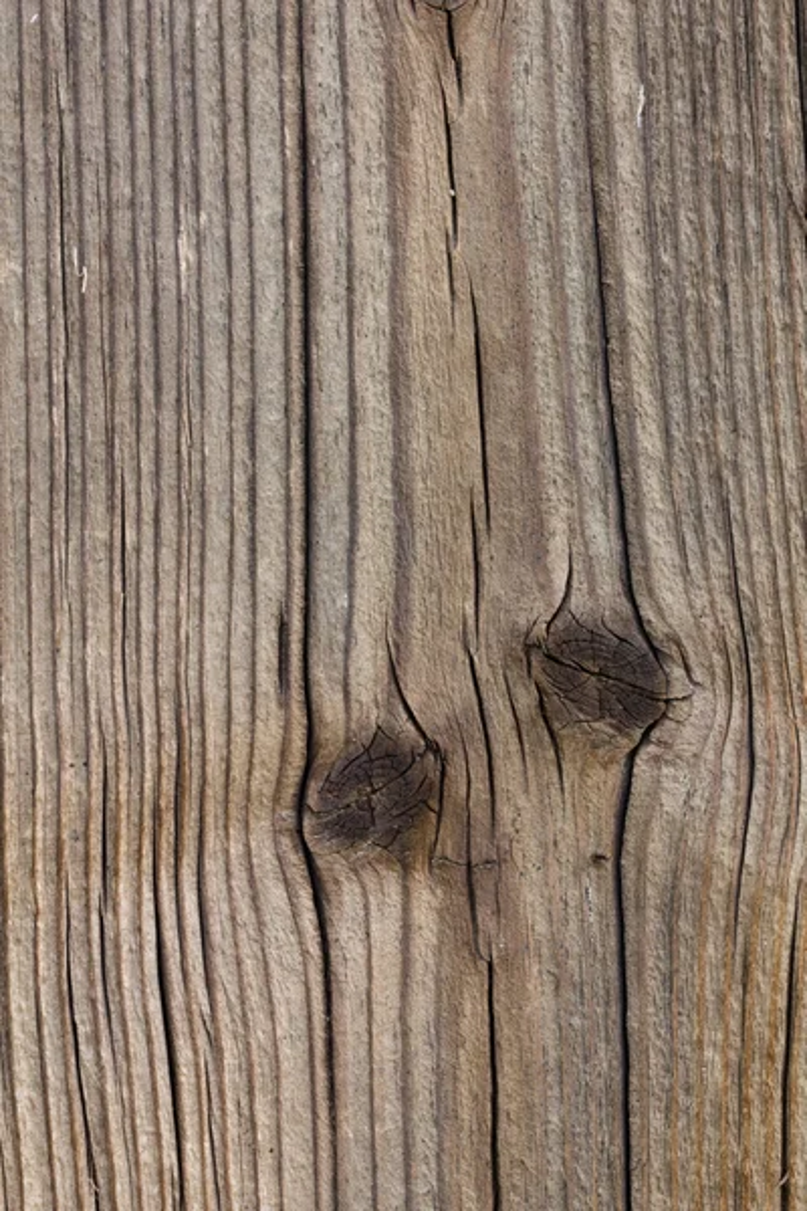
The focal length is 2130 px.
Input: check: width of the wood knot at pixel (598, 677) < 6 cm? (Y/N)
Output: Y.
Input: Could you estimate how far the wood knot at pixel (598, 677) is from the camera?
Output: 36.8 cm.
